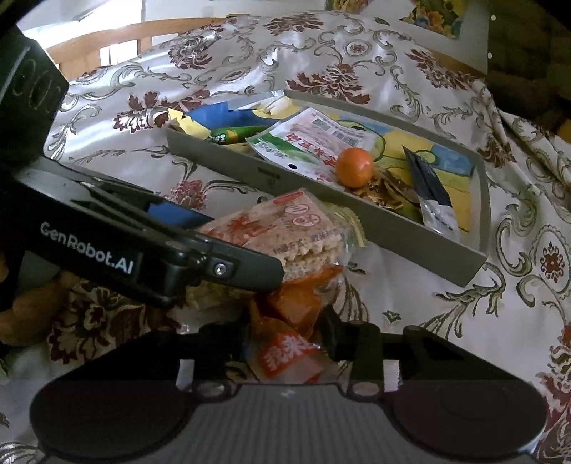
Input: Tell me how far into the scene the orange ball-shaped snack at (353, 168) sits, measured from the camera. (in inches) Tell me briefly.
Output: Looking through the camera, the orange ball-shaped snack at (353, 168) is about 8.0 inches away.
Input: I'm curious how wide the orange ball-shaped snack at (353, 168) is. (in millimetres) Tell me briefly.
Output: The real-world width of the orange ball-shaped snack at (353, 168) is close to 31 millimetres.
